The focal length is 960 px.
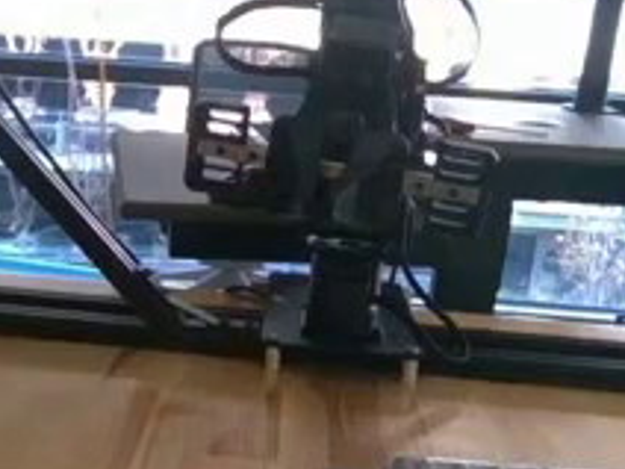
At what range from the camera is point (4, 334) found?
751mm

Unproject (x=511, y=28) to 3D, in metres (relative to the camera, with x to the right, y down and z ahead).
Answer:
(0.490, -0.512, 2.589)

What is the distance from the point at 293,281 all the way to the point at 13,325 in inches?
10.55

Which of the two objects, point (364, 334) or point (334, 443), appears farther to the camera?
point (364, 334)

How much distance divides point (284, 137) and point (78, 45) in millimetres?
2845

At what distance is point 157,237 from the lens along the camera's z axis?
1.032m

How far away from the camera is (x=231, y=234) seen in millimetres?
969

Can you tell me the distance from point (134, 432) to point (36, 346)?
0.172m

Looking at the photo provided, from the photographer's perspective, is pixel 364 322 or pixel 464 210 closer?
pixel 464 210

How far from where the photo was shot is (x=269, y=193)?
1.993 feet

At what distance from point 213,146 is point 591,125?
0.824 meters

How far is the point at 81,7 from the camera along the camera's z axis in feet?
10.647

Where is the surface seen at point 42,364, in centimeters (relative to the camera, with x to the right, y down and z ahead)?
(-20.4, 9.7, 70.1)

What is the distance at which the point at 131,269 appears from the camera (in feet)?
2.513

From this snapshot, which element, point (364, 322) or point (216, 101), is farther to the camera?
point (364, 322)

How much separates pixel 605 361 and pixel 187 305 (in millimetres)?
337

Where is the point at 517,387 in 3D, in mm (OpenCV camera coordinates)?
(155, 119, 756)

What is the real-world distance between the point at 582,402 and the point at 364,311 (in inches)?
6.88

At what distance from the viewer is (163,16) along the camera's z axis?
323.1cm

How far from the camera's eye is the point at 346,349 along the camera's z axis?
733 mm

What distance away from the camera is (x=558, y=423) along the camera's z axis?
69.1 centimetres
